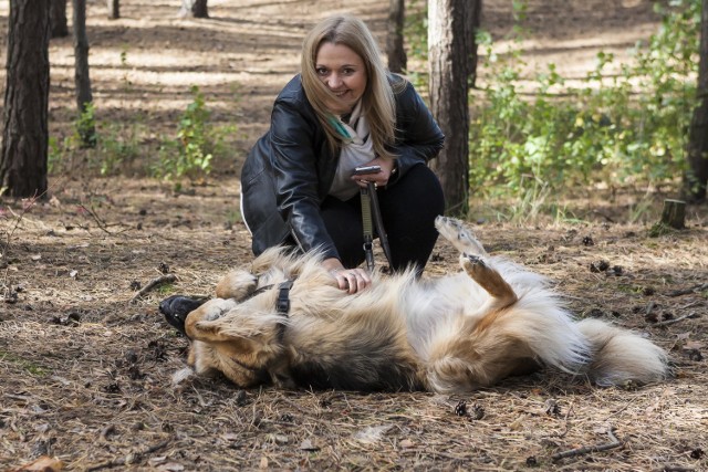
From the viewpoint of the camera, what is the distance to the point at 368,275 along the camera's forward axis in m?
7.30

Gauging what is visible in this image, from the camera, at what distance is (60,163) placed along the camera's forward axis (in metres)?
18.7

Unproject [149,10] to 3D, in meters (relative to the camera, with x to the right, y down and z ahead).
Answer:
(-4.71, -5.21, 38.50)

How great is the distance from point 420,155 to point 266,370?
7.44 ft

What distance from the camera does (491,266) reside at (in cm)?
683

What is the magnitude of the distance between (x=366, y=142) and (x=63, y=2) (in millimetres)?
26150

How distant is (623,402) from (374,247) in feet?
18.7

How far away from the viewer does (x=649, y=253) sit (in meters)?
11.2

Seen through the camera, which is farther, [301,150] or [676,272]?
[676,272]

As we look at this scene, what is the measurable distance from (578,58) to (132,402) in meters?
28.2

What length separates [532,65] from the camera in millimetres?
32571

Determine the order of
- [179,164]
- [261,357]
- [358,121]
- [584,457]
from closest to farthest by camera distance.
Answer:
[584,457] < [261,357] < [358,121] < [179,164]

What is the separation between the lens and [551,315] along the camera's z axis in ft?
22.4

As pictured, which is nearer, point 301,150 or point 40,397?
point 40,397

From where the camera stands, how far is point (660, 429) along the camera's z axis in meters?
5.84

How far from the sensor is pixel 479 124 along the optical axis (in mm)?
18776

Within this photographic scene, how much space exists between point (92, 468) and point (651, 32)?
32.5 metres

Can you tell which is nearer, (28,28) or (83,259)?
(83,259)

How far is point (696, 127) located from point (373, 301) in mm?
10528

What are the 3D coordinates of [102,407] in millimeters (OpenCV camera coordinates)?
(-956, 651, 6329)

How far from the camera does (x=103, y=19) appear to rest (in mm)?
36360

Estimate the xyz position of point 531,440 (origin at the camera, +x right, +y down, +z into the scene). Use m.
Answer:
(0.61, 0.70, 5.73)

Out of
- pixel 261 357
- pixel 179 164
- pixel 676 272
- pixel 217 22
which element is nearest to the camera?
pixel 261 357
